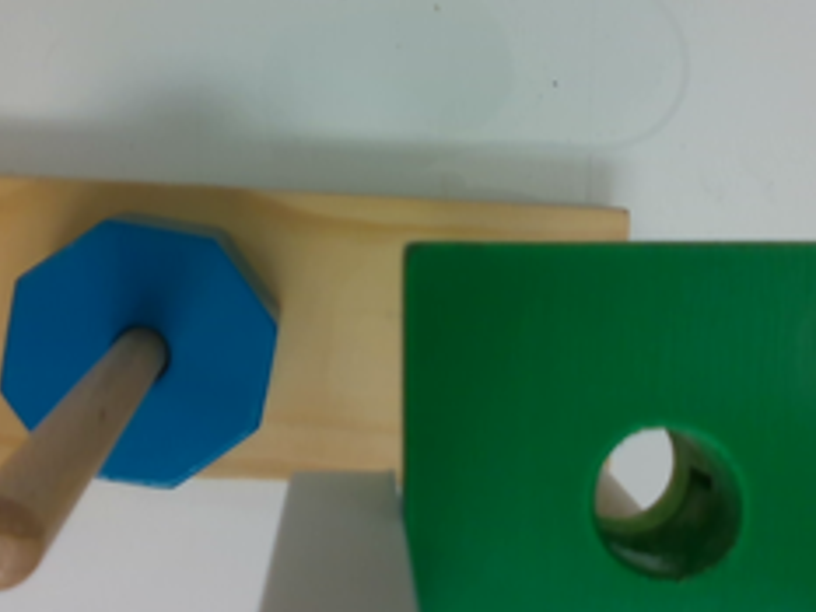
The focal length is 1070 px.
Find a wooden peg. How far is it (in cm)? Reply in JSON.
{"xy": [50, 473], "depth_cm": 17.1}
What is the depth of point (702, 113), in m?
0.334
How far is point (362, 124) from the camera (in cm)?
33.0
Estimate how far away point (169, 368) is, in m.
0.282
